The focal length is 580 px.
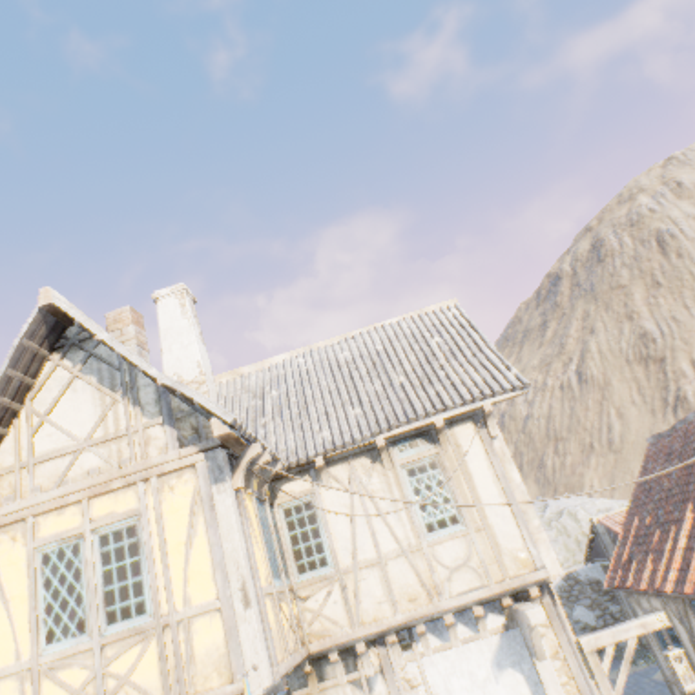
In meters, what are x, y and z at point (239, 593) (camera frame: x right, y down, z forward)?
(-1.48, 3.21, 8.26)

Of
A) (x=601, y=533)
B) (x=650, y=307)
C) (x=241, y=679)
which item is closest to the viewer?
(x=241, y=679)

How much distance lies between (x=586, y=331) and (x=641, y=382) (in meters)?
15.9

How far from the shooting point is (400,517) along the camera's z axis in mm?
11402

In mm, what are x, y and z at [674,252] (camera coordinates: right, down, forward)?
(39030, -11916, 72959)

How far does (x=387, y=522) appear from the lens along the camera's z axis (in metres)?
11.4

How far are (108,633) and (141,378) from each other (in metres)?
3.47

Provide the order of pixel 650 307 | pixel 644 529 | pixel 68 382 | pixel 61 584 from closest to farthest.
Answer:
1. pixel 61 584
2. pixel 68 382
3. pixel 644 529
4. pixel 650 307

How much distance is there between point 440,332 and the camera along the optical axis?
13.8 meters

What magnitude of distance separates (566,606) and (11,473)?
78.0 ft

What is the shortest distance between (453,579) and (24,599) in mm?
6827

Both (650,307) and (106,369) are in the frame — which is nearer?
(106,369)

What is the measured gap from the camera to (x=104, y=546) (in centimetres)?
858

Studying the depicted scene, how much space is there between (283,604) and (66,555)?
3483mm

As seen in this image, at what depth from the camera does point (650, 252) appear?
77.1 m

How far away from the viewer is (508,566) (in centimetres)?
1102

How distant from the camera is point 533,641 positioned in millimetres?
10460

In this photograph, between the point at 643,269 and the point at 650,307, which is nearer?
the point at 650,307

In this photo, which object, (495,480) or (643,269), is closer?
(495,480)

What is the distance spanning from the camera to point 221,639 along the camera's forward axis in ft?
26.6

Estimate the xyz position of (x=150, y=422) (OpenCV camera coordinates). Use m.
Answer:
(-3.06, 1.11, 9.03)

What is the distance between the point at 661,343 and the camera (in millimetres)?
64179

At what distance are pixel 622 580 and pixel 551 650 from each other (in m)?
5.96
